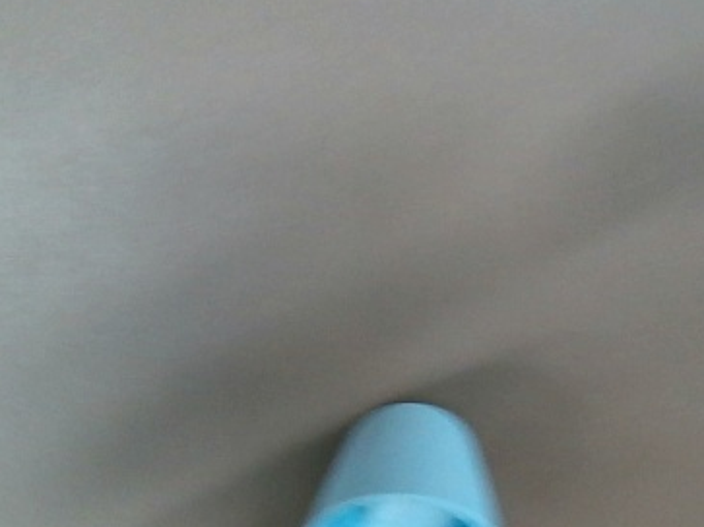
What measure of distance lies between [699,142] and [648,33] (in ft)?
0.149

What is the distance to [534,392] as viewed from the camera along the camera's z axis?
321mm

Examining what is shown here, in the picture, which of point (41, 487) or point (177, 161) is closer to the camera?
point (177, 161)

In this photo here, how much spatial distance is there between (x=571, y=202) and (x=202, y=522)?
22.9 centimetres

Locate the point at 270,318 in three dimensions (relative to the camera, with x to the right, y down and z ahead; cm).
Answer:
(-3.4, 2.4, 32.3)

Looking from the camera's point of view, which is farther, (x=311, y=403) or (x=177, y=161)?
(x=311, y=403)

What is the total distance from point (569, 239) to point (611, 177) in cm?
2.9

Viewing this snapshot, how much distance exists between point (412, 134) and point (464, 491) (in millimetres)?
134

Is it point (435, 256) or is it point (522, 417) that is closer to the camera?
point (435, 256)

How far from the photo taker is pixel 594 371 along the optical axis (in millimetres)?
314

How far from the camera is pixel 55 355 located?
341 millimetres

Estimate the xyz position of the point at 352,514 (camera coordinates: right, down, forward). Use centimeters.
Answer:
(0.0, 10.5, 30.8)

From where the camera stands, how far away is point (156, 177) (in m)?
0.308

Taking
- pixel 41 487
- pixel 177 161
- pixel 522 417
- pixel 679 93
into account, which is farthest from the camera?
pixel 41 487

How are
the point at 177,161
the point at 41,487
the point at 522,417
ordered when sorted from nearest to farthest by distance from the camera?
the point at 177,161 < the point at 522,417 < the point at 41,487

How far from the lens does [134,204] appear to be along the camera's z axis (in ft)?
1.025

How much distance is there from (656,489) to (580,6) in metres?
0.216

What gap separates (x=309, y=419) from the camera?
0.338 meters

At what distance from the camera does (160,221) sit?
314 millimetres

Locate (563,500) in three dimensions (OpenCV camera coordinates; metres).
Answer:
(0.099, 0.112, 0.338)

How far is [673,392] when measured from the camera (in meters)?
0.313

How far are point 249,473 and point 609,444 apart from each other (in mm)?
167

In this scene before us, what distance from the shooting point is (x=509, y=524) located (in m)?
0.346
